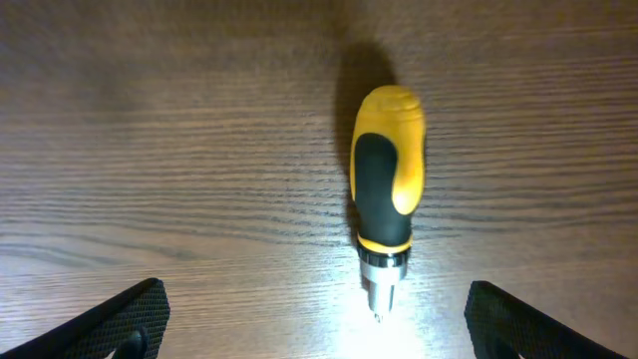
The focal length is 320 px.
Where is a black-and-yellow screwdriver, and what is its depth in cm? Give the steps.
Position in the image: (389, 139)
Edges: (355, 202), (418, 204)
Span in the image = sqrt((418 - 355)**2 + (204 - 202)**2) = 63 px
Real span ~ 2.5 cm
Depth = focal length * real span / span in the image = 320 * 2.5 / 63 = 12.7 cm
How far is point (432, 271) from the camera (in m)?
0.173
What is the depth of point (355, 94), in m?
0.139
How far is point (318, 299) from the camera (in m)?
0.172
